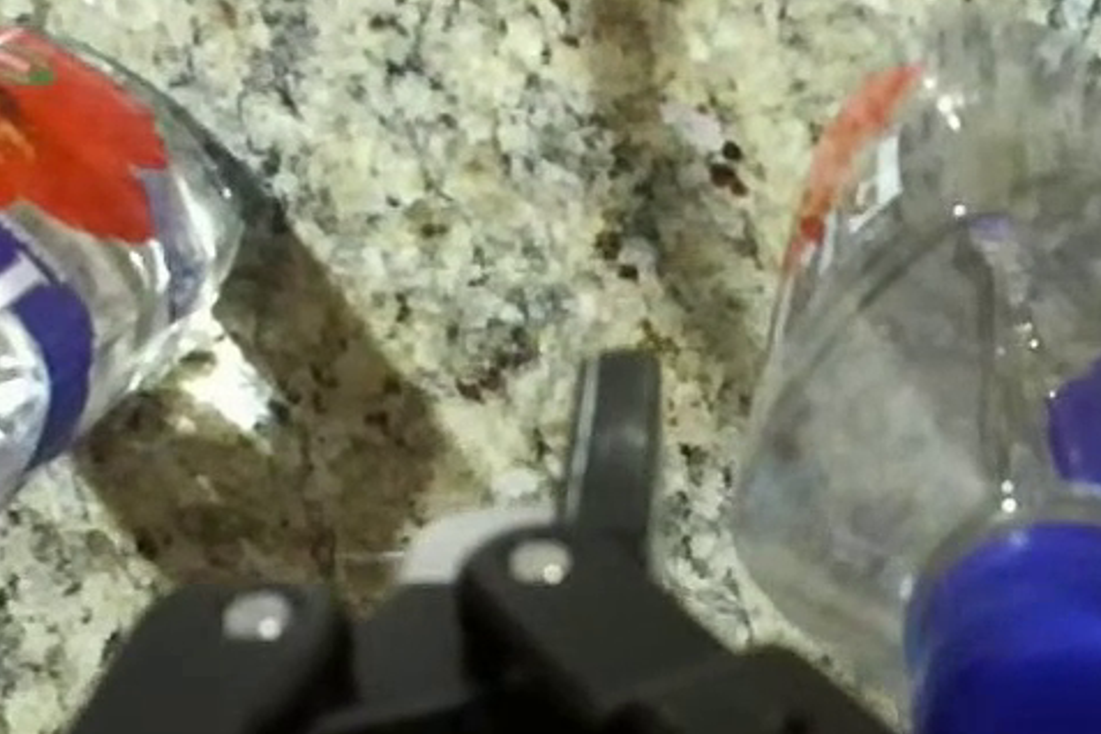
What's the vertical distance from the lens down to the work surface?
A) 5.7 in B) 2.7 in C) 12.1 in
C)
